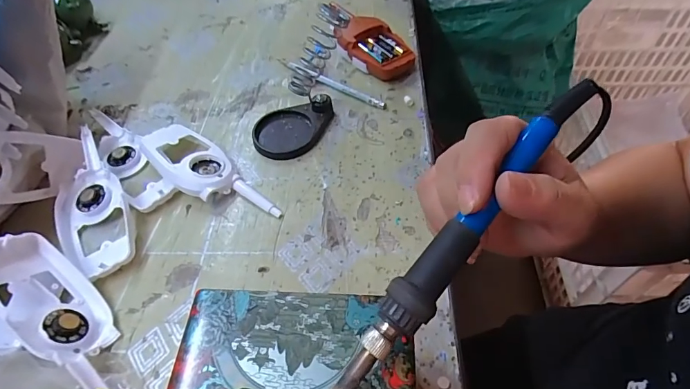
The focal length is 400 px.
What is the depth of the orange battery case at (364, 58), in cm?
49.1
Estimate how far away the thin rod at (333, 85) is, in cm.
47.8
